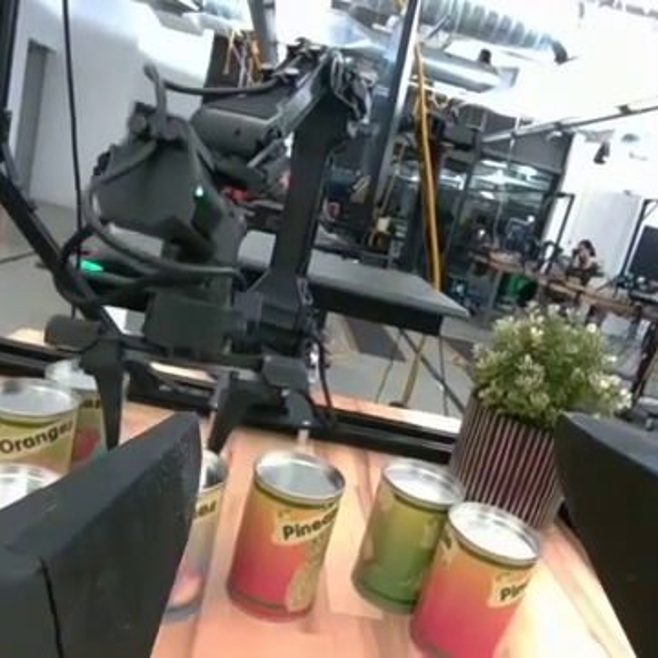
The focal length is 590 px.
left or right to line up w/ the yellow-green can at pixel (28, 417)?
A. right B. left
B
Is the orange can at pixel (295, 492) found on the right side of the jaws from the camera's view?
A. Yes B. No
B
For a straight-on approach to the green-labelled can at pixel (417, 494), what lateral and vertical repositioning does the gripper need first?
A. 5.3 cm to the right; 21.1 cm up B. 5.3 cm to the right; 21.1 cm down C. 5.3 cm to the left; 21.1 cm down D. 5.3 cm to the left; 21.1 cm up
B
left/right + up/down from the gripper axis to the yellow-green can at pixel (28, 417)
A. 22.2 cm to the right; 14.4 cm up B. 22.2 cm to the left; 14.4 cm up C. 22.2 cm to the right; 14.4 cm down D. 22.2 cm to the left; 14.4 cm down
D
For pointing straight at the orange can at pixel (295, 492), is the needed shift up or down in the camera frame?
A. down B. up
A
